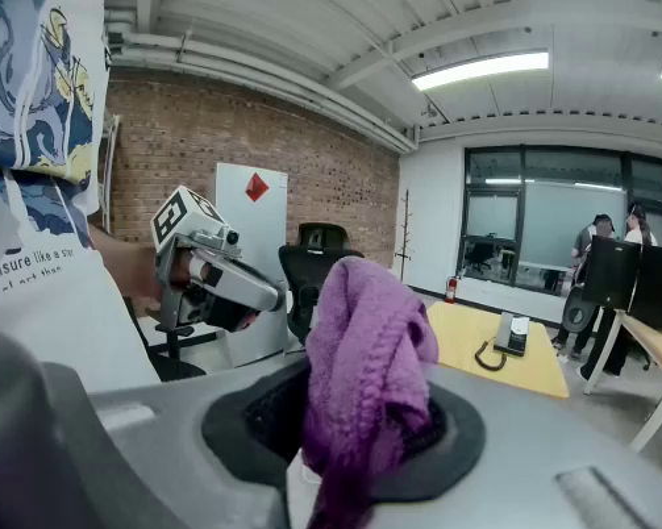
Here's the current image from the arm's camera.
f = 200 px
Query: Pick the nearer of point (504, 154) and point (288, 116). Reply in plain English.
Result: The closer one is point (288, 116).
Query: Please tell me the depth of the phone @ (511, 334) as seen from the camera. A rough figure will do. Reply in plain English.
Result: The phone @ (511, 334) sits about 0.5 m away.
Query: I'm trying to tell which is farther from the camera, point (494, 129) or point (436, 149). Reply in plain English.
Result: It would be point (436, 149).
